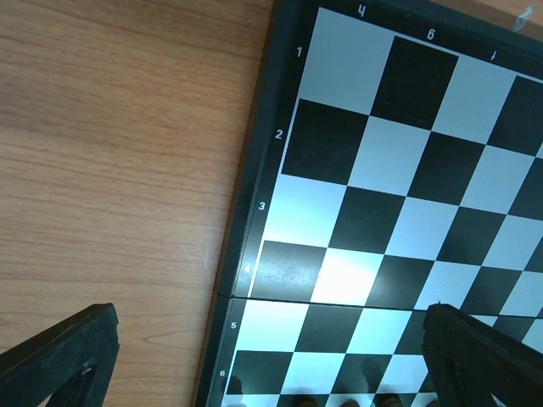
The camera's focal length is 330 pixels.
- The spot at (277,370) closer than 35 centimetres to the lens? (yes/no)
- yes
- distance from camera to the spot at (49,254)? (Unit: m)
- 0.150 metres
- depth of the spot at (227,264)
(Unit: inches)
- 6.1 inches
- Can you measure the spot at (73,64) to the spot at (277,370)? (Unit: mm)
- 174 millimetres
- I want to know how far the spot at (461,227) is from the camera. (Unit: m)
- 0.170 metres
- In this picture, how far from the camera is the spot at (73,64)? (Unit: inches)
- 5.0 inches
